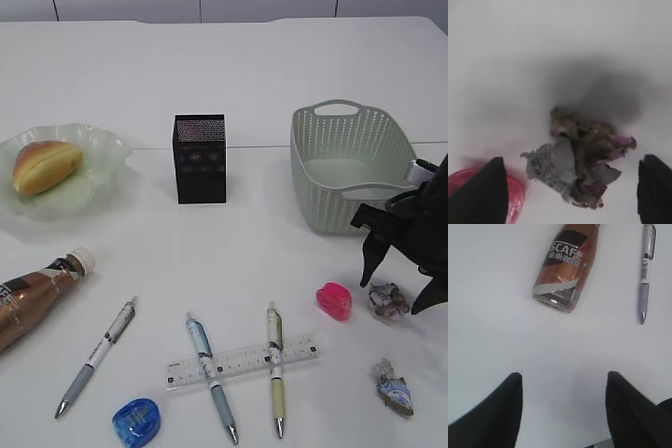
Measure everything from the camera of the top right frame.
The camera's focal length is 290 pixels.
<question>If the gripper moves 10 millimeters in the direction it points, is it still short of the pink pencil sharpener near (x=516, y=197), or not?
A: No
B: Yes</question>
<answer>B: Yes</answer>
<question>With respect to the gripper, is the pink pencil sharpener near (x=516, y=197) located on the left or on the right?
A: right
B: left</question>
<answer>B: left</answer>
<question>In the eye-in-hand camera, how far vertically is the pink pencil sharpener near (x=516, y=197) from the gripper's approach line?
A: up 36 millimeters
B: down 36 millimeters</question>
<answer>B: down 36 millimeters</answer>
